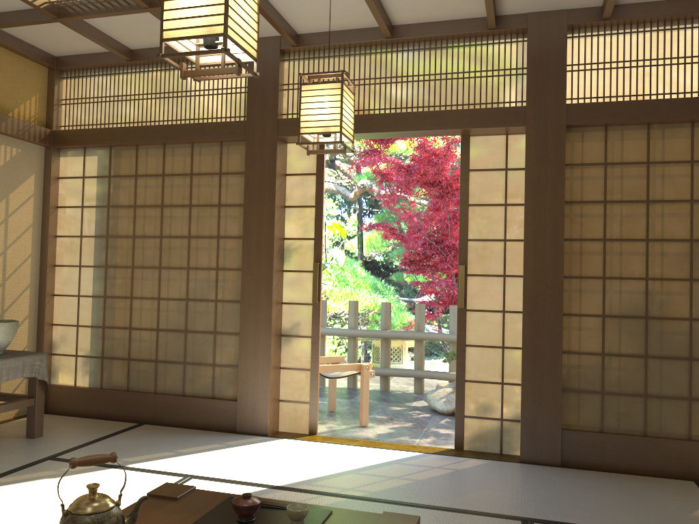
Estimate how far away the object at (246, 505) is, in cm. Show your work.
Endpoints: (231, 504), (261, 504)
Actual span ≈ 9.9 cm
Span in the image = 261 - 231 = 30 px
Focal length ≈ 610 px
Depth = focal length · actual span / span in the image = 610 · 9.9 / 30 = 201.3 cm
